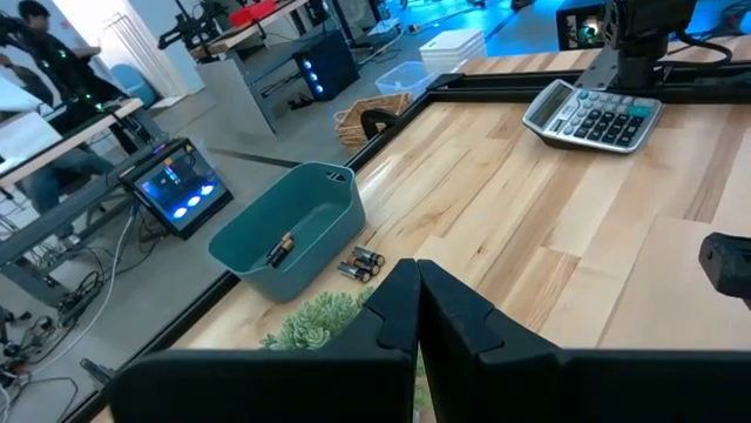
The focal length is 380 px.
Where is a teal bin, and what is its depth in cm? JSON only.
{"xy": [309, 206], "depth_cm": 61.7}
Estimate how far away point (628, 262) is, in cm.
35.7
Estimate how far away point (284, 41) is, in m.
3.97
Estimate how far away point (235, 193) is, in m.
3.00
